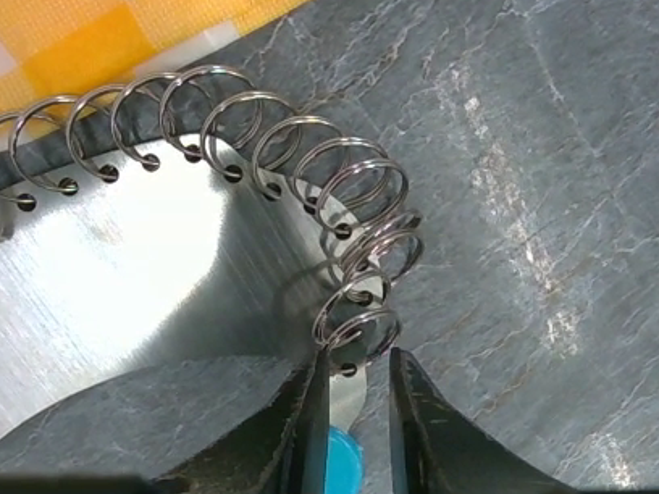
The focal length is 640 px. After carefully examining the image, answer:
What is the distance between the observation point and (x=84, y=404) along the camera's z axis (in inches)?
6.31

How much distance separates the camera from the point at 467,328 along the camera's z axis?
16.2cm

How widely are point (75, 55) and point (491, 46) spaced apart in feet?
0.29

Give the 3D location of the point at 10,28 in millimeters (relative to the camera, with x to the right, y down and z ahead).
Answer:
(-63, -43, 132)

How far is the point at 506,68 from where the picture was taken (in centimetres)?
14.8

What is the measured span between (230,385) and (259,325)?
0.02 meters

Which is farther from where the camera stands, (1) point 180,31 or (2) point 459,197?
(2) point 459,197

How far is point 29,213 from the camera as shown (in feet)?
0.49

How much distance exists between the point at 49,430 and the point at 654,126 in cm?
17.0

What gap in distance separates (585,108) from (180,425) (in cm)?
12.8

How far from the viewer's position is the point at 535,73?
14.8 centimetres

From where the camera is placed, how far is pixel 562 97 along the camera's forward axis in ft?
0.49

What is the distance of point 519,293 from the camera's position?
6.33 inches

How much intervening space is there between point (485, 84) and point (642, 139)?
0.04m

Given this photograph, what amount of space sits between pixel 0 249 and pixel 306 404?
83 millimetres

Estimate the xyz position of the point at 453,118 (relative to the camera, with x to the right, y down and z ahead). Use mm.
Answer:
(29, -30, 149)

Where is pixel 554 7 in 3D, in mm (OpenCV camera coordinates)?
(52, -55, 145)

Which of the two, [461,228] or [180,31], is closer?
[180,31]

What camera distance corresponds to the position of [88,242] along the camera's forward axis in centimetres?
15.1

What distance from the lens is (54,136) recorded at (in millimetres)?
145

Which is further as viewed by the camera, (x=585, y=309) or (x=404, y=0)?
(x=585, y=309)
